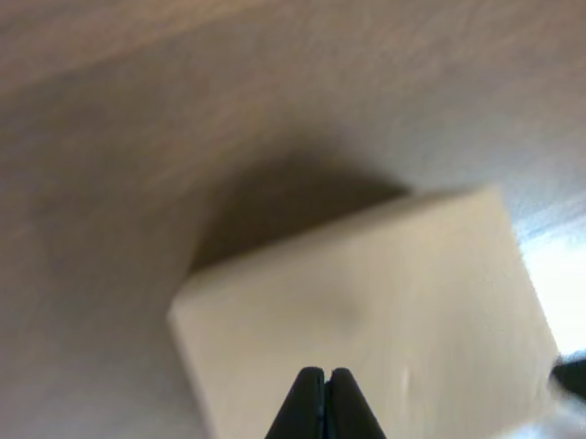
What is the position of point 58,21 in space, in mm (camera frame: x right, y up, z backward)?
(-154, 131, -315)

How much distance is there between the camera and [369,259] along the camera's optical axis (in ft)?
0.810

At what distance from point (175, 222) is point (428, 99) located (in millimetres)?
219

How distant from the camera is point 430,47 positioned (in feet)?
1.170

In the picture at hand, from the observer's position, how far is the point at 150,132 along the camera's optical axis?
32.6 centimetres

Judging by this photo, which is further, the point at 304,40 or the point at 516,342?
the point at 304,40

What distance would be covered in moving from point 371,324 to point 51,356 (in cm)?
22.3

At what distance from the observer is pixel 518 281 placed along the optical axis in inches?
10.24

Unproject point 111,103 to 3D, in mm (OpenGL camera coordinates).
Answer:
(-123, 79, -322)

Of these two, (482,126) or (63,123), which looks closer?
(63,123)

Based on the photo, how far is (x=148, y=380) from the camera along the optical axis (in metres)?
0.330

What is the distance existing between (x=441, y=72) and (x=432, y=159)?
7.1cm

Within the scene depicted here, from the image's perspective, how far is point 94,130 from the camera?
321 mm

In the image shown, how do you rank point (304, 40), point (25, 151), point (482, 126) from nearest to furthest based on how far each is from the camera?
point (25, 151), point (304, 40), point (482, 126)

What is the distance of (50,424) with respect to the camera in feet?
1.052

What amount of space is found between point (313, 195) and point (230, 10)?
147 millimetres

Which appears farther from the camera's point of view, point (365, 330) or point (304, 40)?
point (304, 40)

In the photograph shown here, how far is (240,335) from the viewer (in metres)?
0.242

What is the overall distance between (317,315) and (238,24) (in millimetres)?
219

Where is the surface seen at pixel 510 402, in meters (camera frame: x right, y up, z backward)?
(0.134, -0.112, -0.261)

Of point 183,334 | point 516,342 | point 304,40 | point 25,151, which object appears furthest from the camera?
point 304,40

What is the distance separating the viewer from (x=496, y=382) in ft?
0.852

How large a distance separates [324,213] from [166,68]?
153 mm
